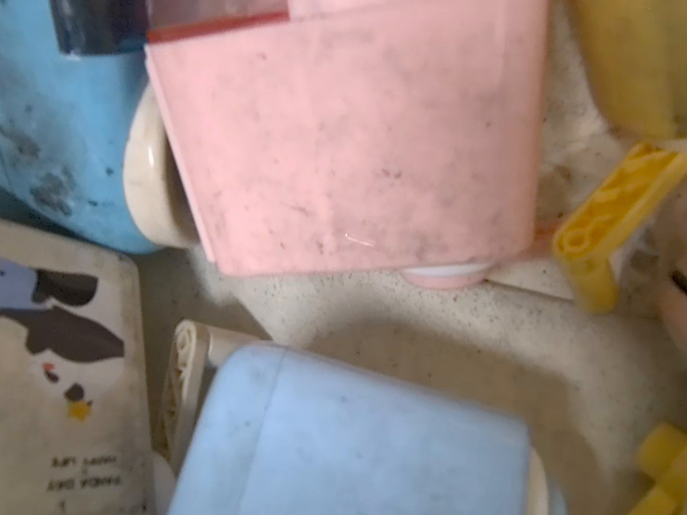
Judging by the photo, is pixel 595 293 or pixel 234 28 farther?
pixel 595 293

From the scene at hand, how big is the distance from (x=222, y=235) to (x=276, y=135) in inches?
1.01

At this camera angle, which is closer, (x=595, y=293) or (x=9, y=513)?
(x=9, y=513)

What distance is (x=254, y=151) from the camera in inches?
4.09

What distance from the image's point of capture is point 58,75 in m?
0.106

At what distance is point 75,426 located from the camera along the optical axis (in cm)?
10.2

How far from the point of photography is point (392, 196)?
10.4cm

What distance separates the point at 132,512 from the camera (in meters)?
0.101

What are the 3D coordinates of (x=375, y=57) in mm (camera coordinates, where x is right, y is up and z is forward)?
(6, 34, 94)

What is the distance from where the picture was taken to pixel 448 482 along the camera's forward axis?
0.284ft

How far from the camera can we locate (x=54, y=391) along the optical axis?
10.3cm

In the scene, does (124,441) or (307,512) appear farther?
(124,441)

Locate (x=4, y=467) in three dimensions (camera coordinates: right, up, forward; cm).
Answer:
(-6.4, -3.7, 9.1)

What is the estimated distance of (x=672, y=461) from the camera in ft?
0.362

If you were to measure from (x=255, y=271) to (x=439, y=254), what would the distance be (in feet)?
0.139

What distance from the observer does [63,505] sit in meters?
0.094

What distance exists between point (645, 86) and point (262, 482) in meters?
0.101

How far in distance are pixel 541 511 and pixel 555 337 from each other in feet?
0.214

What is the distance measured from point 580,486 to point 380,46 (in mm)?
117

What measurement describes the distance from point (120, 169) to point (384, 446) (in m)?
0.082

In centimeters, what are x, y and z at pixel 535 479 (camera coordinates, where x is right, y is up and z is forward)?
(3.6, -3.9, 9.0)
